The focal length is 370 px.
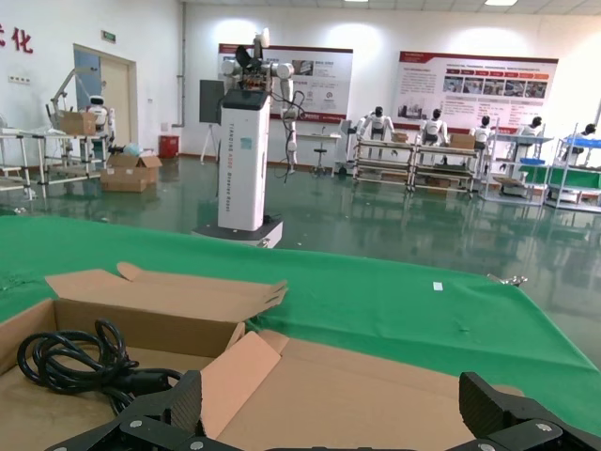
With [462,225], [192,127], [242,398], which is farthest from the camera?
[192,127]

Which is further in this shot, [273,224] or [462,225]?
[462,225]

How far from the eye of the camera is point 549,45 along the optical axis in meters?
5.562

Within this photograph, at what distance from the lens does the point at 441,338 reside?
0.525 metres

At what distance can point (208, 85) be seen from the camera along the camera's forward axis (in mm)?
6417

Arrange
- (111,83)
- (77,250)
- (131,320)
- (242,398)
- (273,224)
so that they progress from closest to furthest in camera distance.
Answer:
(242,398)
(131,320)
(77,250)
(273,224)
(111,83)

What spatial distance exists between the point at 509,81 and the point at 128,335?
6.804 metres

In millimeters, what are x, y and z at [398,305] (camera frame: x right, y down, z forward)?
(160, 130, 613)

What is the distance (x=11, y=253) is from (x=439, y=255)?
121.05 inches

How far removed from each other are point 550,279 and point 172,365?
10.480ft

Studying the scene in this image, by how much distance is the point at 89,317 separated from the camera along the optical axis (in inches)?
18.00

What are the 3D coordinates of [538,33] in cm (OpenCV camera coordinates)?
(361.6, -297.6, 557.0)

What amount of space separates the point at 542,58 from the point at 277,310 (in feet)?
22.447

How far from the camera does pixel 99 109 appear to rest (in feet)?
16.229

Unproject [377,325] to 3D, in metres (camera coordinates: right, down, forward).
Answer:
(0.111, 0.146, 0.550)

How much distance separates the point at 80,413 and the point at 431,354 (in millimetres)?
412

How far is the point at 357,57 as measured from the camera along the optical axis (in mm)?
6073

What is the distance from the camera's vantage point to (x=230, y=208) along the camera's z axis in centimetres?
258.8

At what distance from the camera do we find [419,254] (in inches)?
126.17

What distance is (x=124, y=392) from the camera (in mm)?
363

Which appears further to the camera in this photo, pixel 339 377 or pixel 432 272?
pixel 432 272

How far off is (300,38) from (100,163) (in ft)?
12.311
